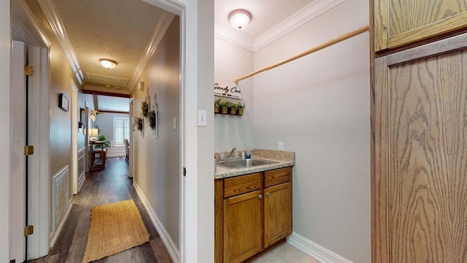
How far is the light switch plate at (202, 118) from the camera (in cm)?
125.5
